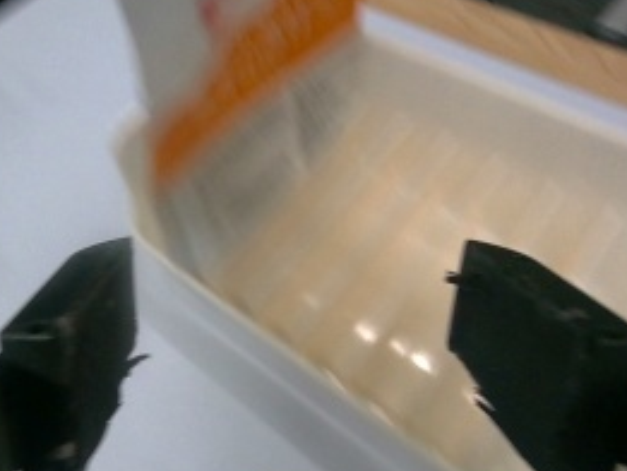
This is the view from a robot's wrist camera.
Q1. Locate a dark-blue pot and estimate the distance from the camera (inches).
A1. I can't answer that: there isn't a dark-blue pot in the photo.

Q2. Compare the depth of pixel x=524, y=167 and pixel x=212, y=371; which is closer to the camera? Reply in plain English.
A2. Pixel x=212, y=371 is in front.

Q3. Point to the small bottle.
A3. I don't see any small bottle in this image.

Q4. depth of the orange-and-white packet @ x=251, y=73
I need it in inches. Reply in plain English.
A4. The orange-and-white packet @ x=251, y=73 sits about 9.3 inches away.

